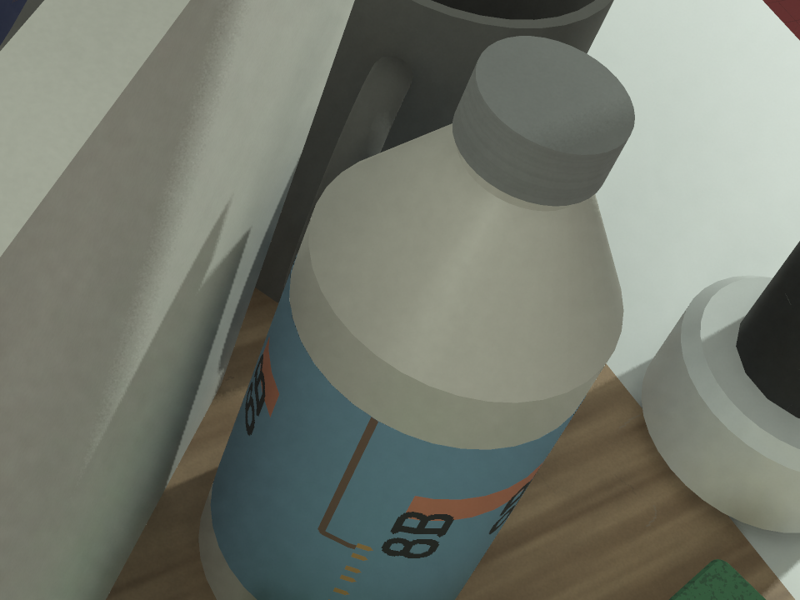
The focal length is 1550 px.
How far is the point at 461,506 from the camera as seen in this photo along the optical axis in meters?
0.314

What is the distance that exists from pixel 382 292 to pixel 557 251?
0.033 m

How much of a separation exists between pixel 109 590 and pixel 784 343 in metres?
0.183

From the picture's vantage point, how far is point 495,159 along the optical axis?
26.9 cm

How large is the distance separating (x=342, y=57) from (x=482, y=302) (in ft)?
0.363

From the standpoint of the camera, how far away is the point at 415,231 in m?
0.282

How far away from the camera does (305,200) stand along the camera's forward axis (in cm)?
40.4

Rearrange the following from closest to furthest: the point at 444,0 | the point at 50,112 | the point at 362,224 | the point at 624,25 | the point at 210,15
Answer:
the point at 50,112 → the point at 210,15 → the point at 362,224 → the point at 444,0 → the point at 624,25

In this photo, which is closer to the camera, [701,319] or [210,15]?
[210,15]

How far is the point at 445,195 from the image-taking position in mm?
280

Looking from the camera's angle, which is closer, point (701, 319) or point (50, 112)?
point (50, 112)

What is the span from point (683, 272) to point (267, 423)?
0.684ft

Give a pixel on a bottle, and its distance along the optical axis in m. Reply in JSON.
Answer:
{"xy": [427, 344], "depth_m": 0.283}

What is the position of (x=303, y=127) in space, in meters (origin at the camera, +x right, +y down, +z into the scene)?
(-0.020, -0.036, 0.326)

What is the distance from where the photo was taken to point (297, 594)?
0.343 meters

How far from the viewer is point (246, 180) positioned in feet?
0.887

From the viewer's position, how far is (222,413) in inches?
15.85

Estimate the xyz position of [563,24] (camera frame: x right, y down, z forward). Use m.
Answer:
(0.038, -0.065, 0.362)
